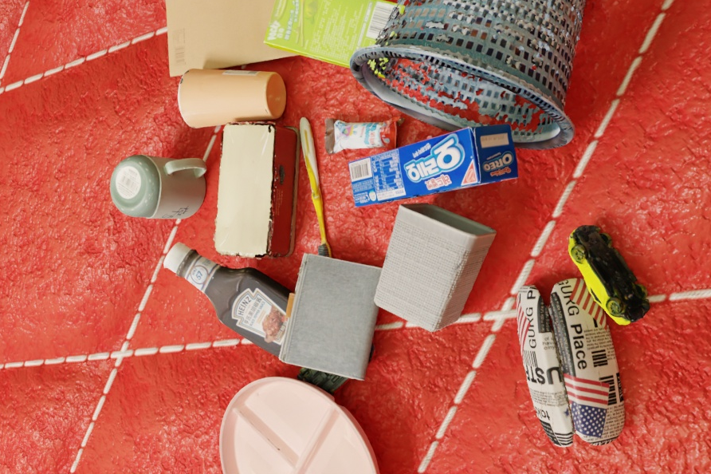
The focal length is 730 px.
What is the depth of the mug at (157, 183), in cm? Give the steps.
Edge pixels: (109, 184), (205, 190)
True size ~ 12.6 cm
Size in the image = sqrt((205 - 109)**2 + (190 - 184)**2) = 96 px
Distance = focal length * true size / size in the image = 730 * 12.6 / 96 = 95.8 cm
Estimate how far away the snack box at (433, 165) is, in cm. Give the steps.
Edge pixels: (350, 179), (514, 148)
True size ~ 17.4 cm
Size in the image = sqrt((514 - 350)**2 + (179 - 148)**2) = 167 px
Distance = focal length * true size / size in the image = 730 * 17.4 / 167 = 76.1 cm
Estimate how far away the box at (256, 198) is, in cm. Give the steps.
Edge pixels: (262, 122), (252, 258)
True size ~ 17.0 cm
Size in the image = sqrt((262 - 252)**2 + (258 - 122)**2) = 136 px
Distance = focal length * true size / size in the image = 730 * 17.0 / 136 = 91.2 cm
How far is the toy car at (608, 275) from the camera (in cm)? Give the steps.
Edge pixels: (576, 228), (637, 320)
True size ~ 10.9 cm
Size in the image = sqrt((637 - 576)**2 + (320 - 228)**2) = 110 px
Distance = focal length * true size / size in the image = 730 * 10.9 / 110 = 72.3 cm
